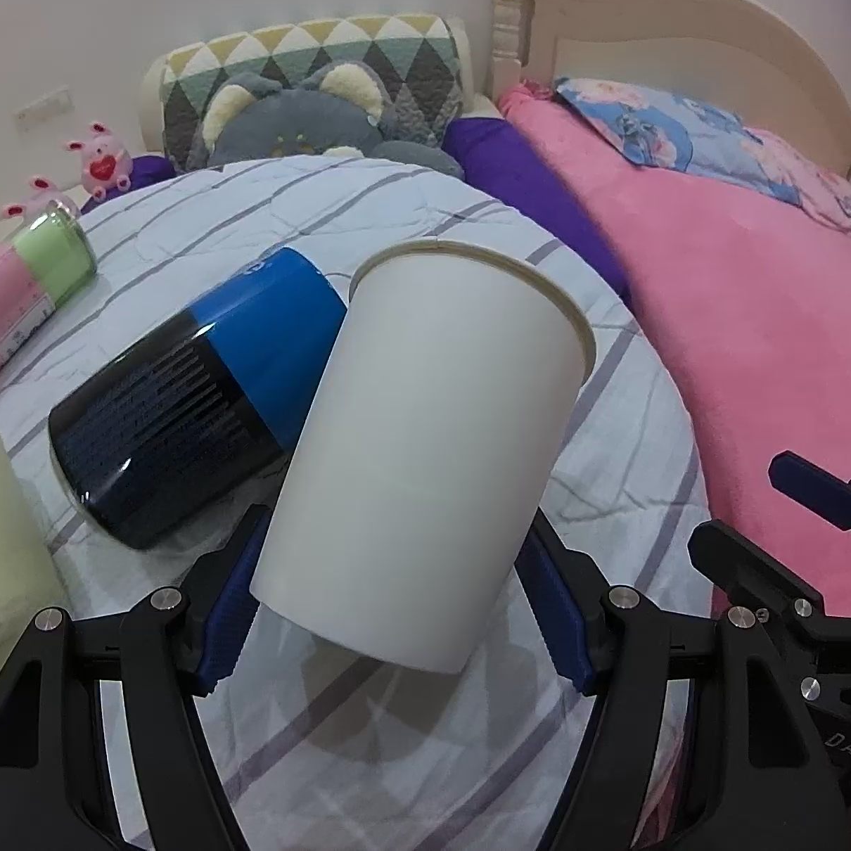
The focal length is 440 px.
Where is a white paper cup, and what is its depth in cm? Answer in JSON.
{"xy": [461, 360], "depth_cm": 8.5}
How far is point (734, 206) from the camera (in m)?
0.59
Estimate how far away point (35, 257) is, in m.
0.19
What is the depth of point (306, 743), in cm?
10.2
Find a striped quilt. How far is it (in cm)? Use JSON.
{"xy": [336, 747], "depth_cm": 10.1}
